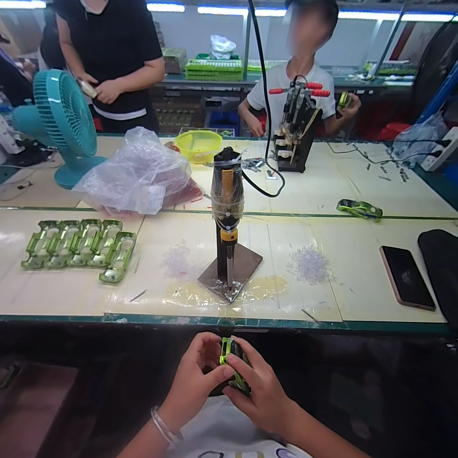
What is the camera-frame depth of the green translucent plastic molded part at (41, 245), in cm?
52.6
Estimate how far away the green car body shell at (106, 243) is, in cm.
53.1
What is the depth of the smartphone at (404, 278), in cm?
49.6
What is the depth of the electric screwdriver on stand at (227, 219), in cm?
37.9
